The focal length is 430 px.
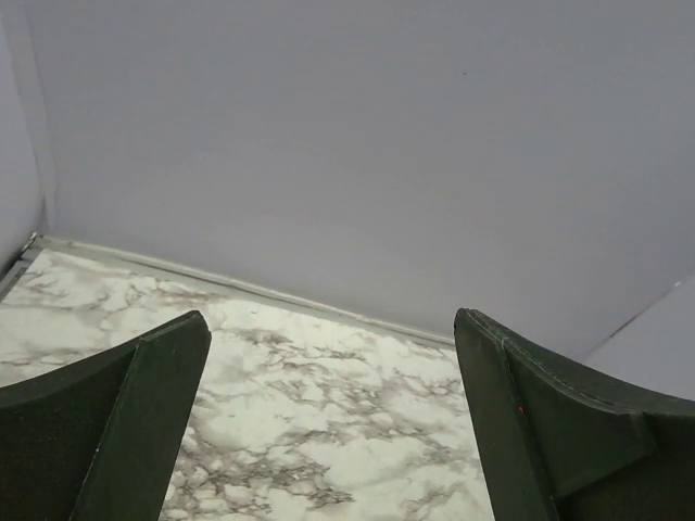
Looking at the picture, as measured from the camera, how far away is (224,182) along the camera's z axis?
0.68 m

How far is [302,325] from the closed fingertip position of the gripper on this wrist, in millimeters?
664

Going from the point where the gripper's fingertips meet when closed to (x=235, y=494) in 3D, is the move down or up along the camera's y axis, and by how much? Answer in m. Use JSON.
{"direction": "down", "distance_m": 0.281}

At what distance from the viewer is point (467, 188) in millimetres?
693

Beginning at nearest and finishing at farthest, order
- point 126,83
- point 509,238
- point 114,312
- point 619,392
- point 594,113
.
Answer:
point 619,392 < point 126,83 < point 594,113 < point 114,312 < point 509,238

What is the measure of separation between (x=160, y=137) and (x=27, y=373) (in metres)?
0.37

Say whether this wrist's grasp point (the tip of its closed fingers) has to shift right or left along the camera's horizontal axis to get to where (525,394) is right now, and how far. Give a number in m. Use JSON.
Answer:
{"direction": "right", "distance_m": 0.045}

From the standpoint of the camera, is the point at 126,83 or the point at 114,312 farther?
the point at 114,312

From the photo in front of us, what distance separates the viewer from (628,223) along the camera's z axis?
0.75 m

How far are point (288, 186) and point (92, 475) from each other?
62.6 cm

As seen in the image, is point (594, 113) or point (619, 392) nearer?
point (619, 392)

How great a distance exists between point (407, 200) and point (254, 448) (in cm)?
44.8

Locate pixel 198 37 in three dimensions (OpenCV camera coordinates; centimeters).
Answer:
(-19.4, -29.0, 53.5)

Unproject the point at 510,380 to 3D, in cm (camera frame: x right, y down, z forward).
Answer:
(3.8, 2.7, 10.0)

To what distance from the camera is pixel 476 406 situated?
12.8cm

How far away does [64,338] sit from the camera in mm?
609

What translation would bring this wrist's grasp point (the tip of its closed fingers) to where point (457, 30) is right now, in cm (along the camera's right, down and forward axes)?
(14.2, -31.6, 38.5)

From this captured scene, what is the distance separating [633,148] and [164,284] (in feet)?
2.62

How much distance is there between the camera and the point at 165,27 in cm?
52.6

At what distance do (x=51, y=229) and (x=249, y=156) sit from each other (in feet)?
1.26

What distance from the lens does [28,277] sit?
0.65 m

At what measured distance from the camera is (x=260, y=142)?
2.074ft

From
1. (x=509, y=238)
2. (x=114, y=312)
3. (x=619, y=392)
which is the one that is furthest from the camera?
(x=509, y=238)

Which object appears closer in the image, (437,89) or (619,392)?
(619,392)

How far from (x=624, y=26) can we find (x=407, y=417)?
656 millimetres

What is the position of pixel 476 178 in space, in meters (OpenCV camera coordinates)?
(0.200, -0.141, 0.680)

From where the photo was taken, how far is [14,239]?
2.157 ft
